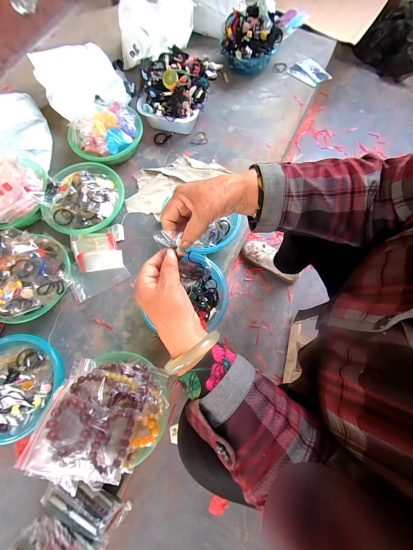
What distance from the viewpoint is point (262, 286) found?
0.776 meters

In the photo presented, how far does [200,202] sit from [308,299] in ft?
2.201

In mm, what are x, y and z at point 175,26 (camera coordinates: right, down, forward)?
(-123, -976, 781)

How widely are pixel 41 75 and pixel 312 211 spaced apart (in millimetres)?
1029

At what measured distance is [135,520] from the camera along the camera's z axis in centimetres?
59.5

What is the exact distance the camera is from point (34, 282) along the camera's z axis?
502 millimetres

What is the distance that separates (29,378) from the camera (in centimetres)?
45.5

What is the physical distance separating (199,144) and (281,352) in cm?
80.7

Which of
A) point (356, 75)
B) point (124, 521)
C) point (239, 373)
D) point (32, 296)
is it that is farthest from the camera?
point (356, 75)

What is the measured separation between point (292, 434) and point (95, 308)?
55.6 centimetres

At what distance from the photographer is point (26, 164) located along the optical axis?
0.624 metres

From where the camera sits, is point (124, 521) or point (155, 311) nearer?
point (155, 311)

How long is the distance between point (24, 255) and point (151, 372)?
1.473 ft

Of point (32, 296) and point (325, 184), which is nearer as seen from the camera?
point (325, 184)

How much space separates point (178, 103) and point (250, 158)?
288 millimetres

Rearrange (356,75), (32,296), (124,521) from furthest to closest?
(356,75)
(124,521)
(32,296)

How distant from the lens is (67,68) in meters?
0.719

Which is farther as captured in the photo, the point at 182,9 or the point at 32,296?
the point at 182,9

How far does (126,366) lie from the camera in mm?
450

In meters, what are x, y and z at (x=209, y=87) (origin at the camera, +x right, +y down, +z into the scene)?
(0.009, -0.650, 0.689)

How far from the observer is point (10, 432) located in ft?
1.439

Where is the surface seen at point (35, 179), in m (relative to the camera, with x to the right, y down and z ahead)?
(-0.503, -0.282, 0.585)

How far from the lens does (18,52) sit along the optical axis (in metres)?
0.869
